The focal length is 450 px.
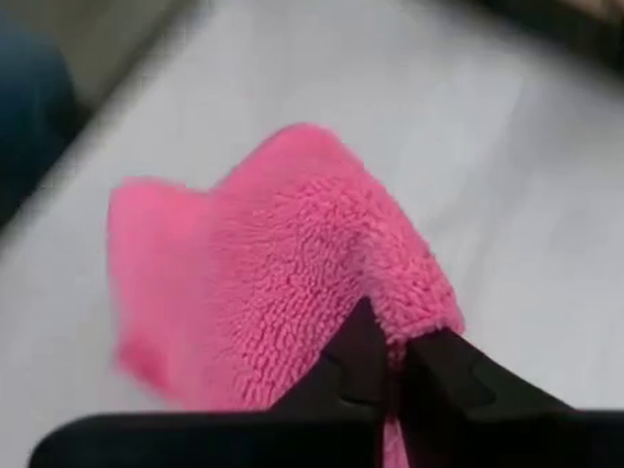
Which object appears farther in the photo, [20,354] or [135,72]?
[135,72]

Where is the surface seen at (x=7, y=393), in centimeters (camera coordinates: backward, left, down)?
(-27.5, 17.8, 9.4)

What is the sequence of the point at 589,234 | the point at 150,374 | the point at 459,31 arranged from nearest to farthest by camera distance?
the point at 150,374 < the point at 589,234 < the point at 459,31

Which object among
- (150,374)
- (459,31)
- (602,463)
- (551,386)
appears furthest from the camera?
(459,31)

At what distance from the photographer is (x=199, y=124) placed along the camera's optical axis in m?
0.337

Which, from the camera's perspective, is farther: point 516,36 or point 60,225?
point 516,36

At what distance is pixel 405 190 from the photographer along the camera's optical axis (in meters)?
0.333

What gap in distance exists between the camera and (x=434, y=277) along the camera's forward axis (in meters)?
0.094

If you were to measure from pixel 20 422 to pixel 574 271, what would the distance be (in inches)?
14.87

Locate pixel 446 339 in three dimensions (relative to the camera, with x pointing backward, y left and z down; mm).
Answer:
(-81, -25, 19)

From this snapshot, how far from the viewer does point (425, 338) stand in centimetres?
8.1

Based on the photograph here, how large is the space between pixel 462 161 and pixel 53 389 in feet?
1.036

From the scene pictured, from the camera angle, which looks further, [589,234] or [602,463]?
[589,234]

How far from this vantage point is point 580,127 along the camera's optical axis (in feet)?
1.184

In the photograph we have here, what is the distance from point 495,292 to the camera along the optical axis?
1.030ft

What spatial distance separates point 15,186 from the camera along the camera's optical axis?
315 mm

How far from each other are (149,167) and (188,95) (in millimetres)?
64

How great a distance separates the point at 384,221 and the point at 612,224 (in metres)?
0.315

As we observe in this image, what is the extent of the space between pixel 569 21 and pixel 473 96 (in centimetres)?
12.0

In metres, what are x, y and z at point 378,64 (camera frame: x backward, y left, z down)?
(-0.365, -0.055, -0.138)

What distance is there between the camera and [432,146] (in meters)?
0.346

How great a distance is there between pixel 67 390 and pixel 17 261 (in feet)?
0.292

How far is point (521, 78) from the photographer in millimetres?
372
